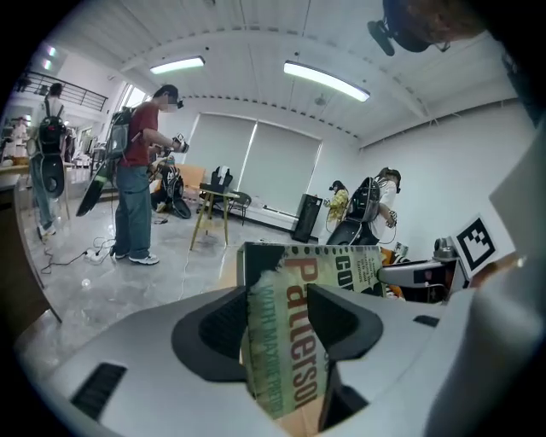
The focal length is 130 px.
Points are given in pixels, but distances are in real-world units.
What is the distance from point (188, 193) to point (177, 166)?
76.7cm

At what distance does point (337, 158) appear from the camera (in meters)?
2.795

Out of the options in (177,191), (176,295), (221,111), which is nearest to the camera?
(176,295)

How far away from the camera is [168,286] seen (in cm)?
75.9

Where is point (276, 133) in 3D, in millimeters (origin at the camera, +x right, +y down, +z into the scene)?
(22, -2129, 2763)

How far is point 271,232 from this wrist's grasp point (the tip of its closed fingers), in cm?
271.5

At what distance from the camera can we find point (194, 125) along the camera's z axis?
8.401 feet

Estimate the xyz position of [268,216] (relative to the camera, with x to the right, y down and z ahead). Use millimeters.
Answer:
(-182, -116, 3067)

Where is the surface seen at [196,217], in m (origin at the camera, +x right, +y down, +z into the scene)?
(-1.553, -0.078, 2.287)

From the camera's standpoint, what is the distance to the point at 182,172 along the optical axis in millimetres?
2580

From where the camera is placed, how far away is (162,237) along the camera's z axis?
50.27 inches

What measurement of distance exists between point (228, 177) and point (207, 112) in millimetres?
1915

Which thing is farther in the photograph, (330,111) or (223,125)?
(223,125)

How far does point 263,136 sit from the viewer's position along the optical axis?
2.788 meters

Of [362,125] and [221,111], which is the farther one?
[221,111]

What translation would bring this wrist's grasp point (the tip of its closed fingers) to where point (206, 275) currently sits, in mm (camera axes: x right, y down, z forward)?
(-645, 447, 944)

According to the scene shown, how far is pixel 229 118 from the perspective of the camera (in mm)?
2631

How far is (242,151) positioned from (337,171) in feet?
7.813

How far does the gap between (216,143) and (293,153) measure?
6.460ft

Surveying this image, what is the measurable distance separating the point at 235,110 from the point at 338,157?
2.768 meters

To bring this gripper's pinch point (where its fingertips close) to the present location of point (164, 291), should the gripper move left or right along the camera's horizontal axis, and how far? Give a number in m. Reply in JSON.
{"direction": "left", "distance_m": 0.834}

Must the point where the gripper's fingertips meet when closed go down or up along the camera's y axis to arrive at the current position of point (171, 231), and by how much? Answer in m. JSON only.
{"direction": "down", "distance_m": 0.092}

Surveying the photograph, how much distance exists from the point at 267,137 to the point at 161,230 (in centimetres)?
289.7

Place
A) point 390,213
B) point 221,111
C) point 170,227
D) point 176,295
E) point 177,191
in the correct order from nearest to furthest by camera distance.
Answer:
1. point 176,295
2. point 390,213
3. point 170,227
4. point 177,191
5. point 221,111

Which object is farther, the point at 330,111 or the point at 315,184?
the point at 315,184

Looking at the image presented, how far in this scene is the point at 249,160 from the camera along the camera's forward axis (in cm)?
294.9

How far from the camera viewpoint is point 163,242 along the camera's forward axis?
3.932 feet
